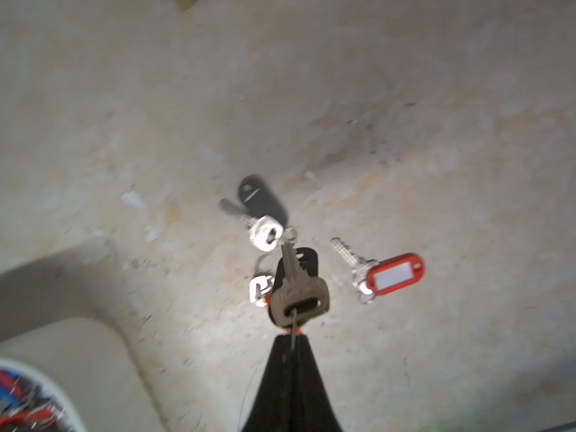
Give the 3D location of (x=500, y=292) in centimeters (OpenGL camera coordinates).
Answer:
(17.5, -5.8, -20.5)

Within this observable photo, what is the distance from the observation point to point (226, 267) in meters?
0.200

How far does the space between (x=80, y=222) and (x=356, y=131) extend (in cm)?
23.3

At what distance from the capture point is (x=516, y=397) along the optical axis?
219mm

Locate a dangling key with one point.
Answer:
[299,296]

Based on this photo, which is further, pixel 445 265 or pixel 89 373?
pixel 445 265

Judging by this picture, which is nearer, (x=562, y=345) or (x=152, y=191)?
(x=152, y=191)

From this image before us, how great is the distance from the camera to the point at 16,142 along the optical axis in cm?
18.4

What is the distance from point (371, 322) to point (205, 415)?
0.170 metres

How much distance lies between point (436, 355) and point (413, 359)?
20 millimetres

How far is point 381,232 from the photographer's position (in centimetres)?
19.7

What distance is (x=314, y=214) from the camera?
0.637 ft

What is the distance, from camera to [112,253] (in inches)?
7.81

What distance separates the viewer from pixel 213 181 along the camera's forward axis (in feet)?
0.622

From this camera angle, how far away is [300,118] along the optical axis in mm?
184

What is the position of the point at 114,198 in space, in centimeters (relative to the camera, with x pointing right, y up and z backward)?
(-14.1, 1.3, -19.2)

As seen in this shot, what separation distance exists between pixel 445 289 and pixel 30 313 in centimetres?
35.7
